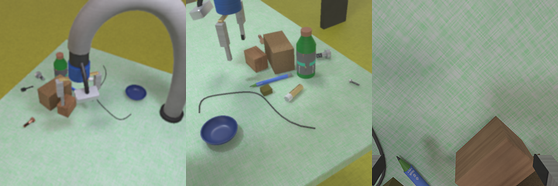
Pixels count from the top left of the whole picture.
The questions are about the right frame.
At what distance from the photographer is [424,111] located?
0.196 m

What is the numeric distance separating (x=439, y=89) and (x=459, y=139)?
0.216ft

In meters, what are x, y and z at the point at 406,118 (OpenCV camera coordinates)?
(-0.068, 0.030, 0.198)

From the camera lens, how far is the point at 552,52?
7.19 inches

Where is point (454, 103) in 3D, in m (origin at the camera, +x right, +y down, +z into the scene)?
(-0.012, 0.013, 0.195)

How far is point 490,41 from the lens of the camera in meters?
0.178

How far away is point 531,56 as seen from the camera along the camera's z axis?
0.183 metres

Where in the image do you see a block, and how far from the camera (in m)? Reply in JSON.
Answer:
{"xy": [493, 158], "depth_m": 0.157}

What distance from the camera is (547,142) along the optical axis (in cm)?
21.2

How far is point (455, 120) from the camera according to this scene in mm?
201

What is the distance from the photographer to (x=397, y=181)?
220 millimetres

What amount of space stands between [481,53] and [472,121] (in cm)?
7.8

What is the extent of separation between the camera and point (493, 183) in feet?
0.539
